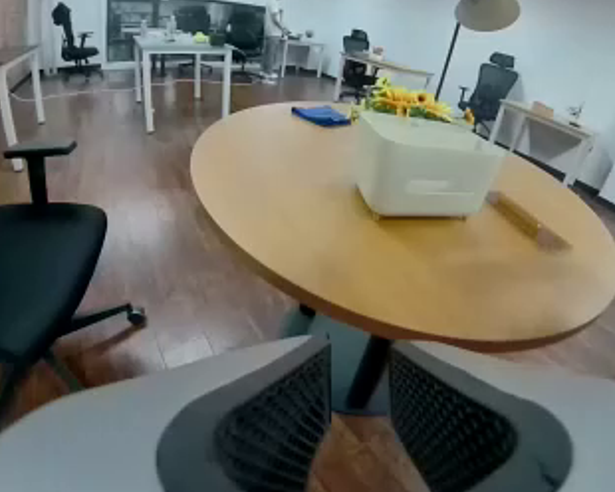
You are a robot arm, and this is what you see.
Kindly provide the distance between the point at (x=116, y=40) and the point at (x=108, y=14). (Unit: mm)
437 mm
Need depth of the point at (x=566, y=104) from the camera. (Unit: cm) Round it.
Roughly 234 cm from the viewpoint.
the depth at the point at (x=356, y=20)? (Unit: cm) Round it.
Its depth is about 435 cm.
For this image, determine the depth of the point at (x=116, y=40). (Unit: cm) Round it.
It's 385 cm away.
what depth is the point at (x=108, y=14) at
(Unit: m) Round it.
It's 3.54 m away.
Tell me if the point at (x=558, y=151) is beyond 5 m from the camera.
no
